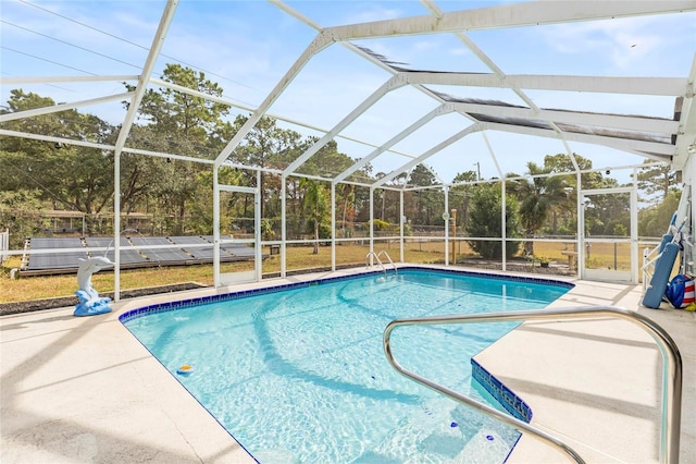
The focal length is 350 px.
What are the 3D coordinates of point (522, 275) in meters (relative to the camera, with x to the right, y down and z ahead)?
(4.75, 1.17, 9.55)

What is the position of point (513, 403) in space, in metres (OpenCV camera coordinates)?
(1.37, 1.41, 2.89)

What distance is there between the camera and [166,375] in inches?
134

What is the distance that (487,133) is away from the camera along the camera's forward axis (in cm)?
868

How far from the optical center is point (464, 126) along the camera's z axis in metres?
8.51

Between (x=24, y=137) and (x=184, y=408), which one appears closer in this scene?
(x=184, y=408)

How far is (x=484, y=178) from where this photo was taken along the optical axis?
11.5 metres

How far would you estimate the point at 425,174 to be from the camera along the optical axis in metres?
11.6

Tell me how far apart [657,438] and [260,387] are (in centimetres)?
321

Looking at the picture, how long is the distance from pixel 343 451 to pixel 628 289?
7727 millimetres

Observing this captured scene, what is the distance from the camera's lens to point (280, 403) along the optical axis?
3279 millimetres

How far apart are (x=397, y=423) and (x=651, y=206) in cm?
878

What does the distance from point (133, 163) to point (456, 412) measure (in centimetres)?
742

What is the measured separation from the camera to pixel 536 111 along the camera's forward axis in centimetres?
570

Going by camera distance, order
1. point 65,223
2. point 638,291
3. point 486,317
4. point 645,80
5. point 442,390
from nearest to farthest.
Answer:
point 486,317, point 442,390, point 645,80, point 65,223, point 638,291

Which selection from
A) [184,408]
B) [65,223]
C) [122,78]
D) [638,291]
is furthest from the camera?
[638,291]

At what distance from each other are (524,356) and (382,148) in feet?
20.4

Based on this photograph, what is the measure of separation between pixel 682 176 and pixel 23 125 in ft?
40.1

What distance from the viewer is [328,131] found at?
754cm

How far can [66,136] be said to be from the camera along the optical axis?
584cm

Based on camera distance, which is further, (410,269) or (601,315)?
(410,269)

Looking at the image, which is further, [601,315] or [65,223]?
[65,223]

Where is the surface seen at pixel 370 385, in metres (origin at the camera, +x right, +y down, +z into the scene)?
(0.24, 1.61, 3.70)
